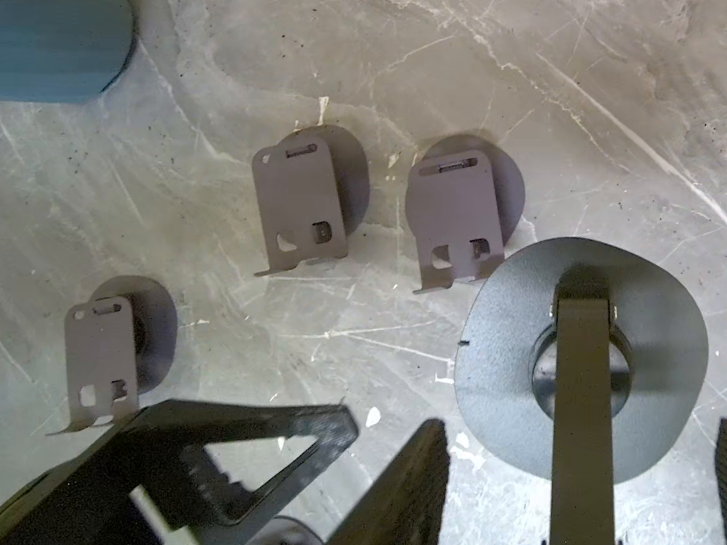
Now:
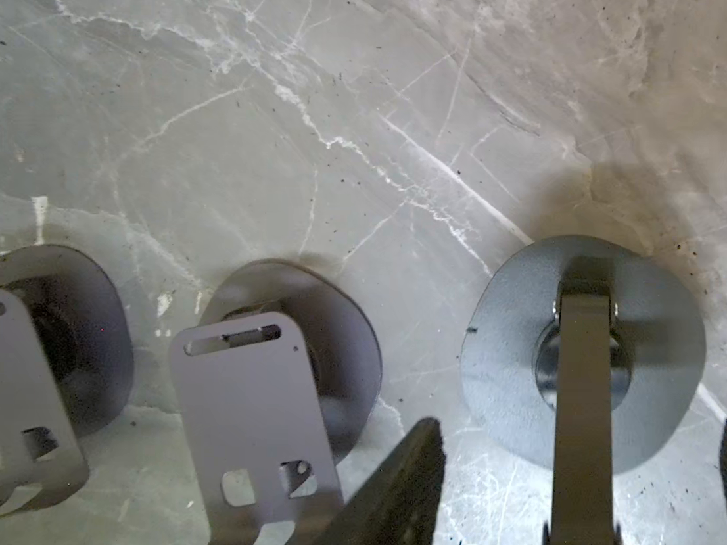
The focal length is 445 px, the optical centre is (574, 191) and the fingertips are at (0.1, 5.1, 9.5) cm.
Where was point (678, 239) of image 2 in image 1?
[704, 120]
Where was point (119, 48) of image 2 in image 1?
[383, 13]
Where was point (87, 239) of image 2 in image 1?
[350, 122]
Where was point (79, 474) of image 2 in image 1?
[342, 252]
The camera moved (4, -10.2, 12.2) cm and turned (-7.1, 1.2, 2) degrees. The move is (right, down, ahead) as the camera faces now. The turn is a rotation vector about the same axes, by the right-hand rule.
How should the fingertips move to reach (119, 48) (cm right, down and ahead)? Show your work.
Same point in image 1: (383, 13)
Lens distortion: small
Corrected for the turn = (383, 13) rotated by (7.1, -1.2, -2) degrees = (352, -49)
Shift in x = 352 - 119 = 233 px
Pixels from centre = 352 - 574 = -222 px
Depth = (focal length × move right - pixels from centre × move ahead) / shift = (445 × 4 - (-222) × 12.2) / 233 = (1780 - (-2708.4)) / 233 = 4488.4 / 233 = 19.3 cm
Right of the camera ≈ -19.9 cm
Down from the camera ≈ -5.8 cm
Offset = (right, down, depth) - fingertips = (-19.9, -5.8, 19.3) - (0.1, 5.1, 9.5) = (-20.0, -10.9, 9.8) cm
Is that point where the fingertips would close? no
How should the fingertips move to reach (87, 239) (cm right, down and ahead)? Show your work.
Same point in image 1: (350, 122)
Lens distortion: small
Corrected for the turn = (350, 122) rotated by (7.1, -1.2, -2) degrees = (329, 71)
Shift in x = 329 - 87 = 242 px
Pixels from centre = 329 - 574 = -245 px
Depth = (focal length × move right - pixels from centre × move ahead) / shift = (445 × 4 - (-245) × 12.2) / 242 = (1780 - (-2989)) / 242 = 4769 / 242 = 19.7 cm
Right of the camera ≈ -21.7 cm
Down from the camera ≈ 2.0 cm
Offset = (right, down, depth) - fingertips = (-21.7, 2.0, 19.7) - (0.1, 5.1, 9.5) = (-21.8, -3.1, 10.2) cm
Is that point where the fingertips would close? no
